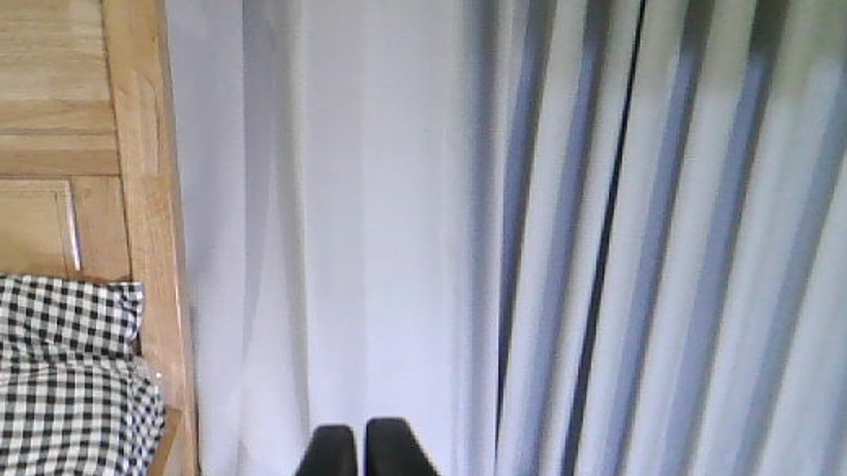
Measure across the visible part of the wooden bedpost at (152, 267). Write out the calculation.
Physical size ≈ 6.7 cm
Endpoints: (132, 269), (184, 265)
Apparent size = √((184 - 132)² + (269 - 265)²) = 52 px
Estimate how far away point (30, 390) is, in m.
0.885
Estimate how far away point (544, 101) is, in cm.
118.4
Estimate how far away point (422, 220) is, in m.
1.151
